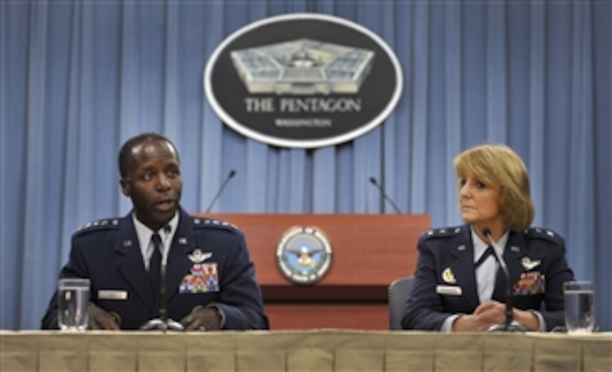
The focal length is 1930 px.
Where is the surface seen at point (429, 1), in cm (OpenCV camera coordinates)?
(68, -102, 1066)

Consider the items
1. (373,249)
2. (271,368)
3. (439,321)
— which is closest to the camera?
(271,368)

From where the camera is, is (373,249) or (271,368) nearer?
(271,368)

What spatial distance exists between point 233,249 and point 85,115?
15.7 ft

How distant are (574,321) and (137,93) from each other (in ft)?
20.7

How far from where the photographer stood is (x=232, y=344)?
3956 millimetres

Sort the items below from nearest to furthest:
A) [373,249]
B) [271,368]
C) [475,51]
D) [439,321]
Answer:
1. [271,368]
2. [439,321]
3. [373,249]
4. [475,51]

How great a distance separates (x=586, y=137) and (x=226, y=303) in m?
5.06

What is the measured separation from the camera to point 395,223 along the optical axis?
29.9 ft

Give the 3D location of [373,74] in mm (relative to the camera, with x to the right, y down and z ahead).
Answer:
(370, -614, 10637)

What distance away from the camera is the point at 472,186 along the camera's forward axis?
5.98 meters

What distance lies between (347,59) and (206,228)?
485 cm

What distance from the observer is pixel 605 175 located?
415 inches

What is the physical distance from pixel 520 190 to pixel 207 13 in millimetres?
4971

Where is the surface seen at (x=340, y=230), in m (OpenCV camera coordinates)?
(0.16, 0.21, 9.13)

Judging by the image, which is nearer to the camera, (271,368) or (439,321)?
(271,368)

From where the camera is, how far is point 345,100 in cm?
1068

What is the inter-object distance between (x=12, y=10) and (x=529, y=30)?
288 cm

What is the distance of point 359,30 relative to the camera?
1066cm

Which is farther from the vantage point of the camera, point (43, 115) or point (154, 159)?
point (43, 115)

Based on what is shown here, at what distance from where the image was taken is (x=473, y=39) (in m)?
10.6

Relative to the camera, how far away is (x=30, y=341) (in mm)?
3977

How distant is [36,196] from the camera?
10.6 m
